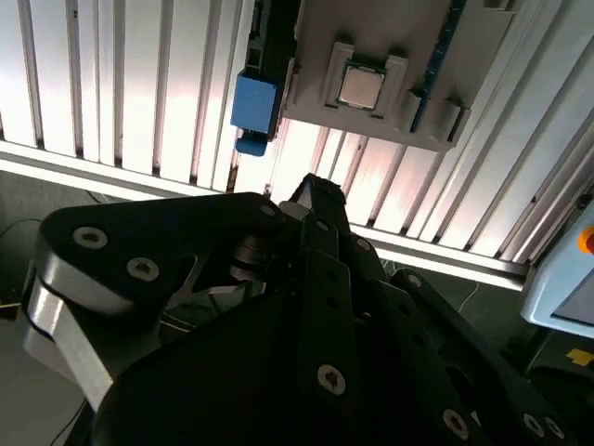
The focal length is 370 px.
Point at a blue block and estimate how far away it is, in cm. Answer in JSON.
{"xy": [254, 95], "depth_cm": 19.0}
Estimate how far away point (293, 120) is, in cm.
35.6
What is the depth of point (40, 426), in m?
1.364
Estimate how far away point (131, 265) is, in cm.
7.2
